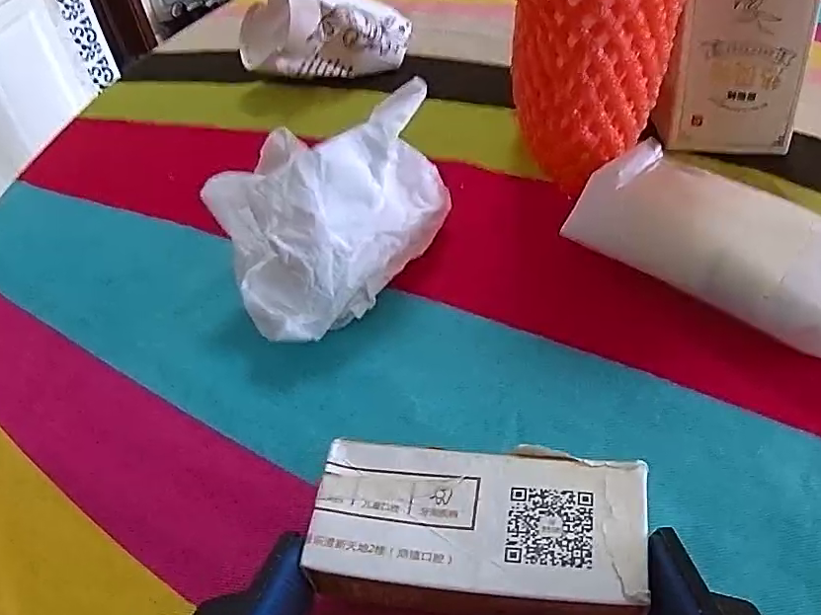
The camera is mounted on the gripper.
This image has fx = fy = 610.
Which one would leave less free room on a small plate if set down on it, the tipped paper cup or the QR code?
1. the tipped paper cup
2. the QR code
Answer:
1
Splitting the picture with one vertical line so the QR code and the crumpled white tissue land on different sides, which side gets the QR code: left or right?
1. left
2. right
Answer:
2
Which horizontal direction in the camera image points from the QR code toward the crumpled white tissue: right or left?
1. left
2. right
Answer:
1
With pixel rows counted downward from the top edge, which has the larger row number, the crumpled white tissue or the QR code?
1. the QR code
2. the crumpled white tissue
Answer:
1
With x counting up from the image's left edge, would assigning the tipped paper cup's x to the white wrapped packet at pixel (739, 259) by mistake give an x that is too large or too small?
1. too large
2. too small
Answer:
2
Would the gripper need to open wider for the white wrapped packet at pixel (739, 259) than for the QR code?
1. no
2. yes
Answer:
2
